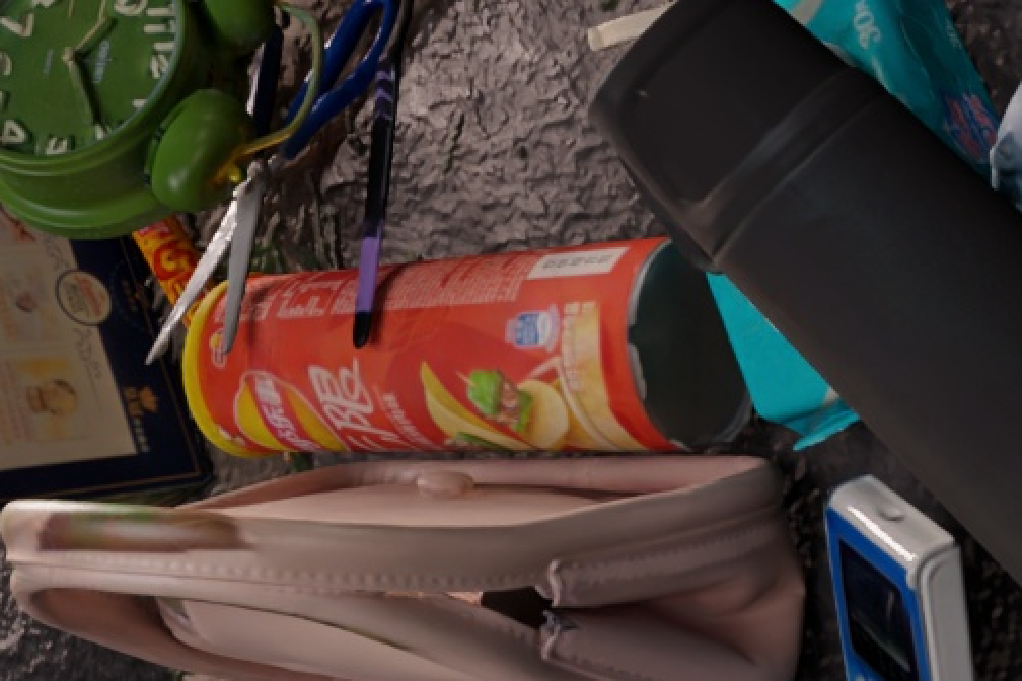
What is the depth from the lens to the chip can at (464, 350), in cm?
65.2
